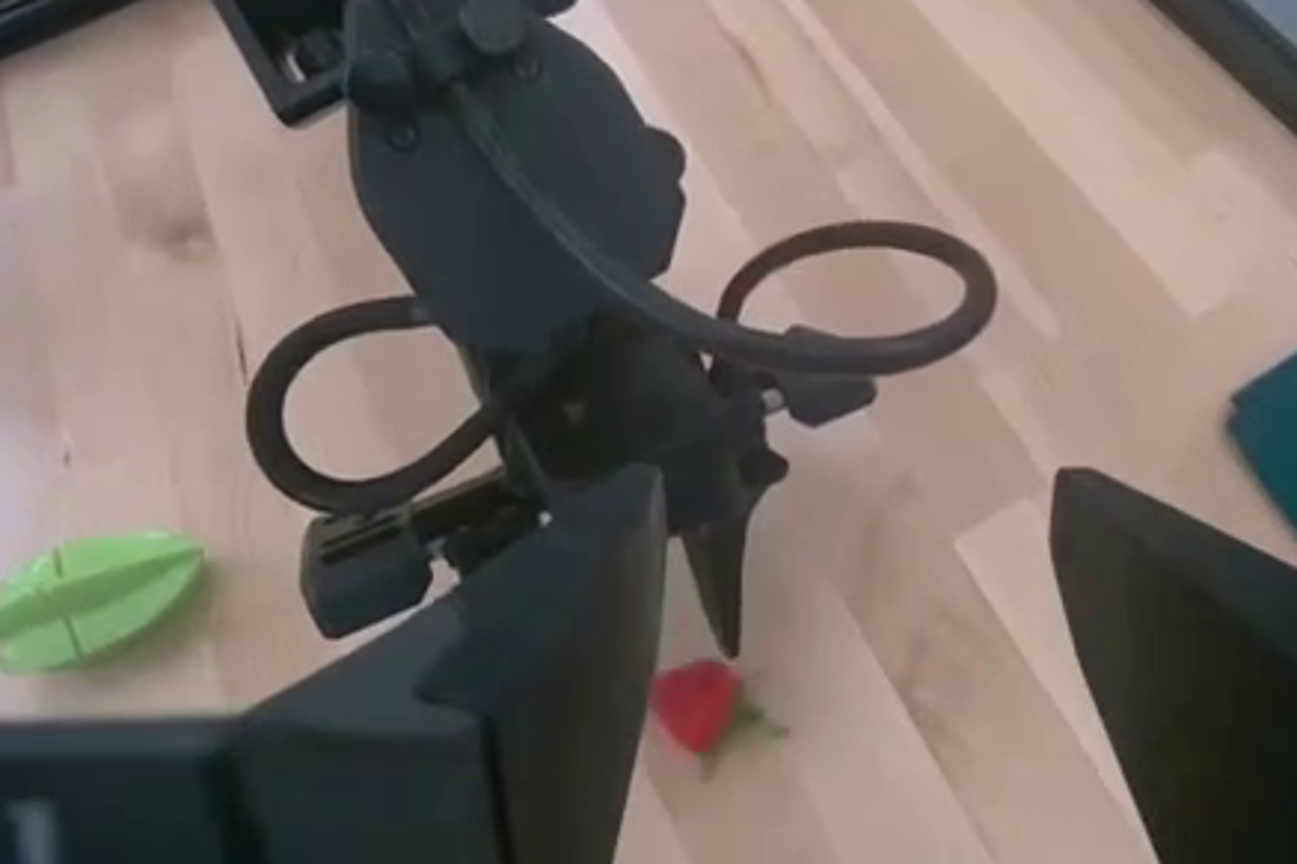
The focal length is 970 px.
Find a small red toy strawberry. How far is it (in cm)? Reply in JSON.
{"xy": [707, 711], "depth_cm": 35.2}
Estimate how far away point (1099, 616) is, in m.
0.096
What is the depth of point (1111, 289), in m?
0.423
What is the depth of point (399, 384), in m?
0.445
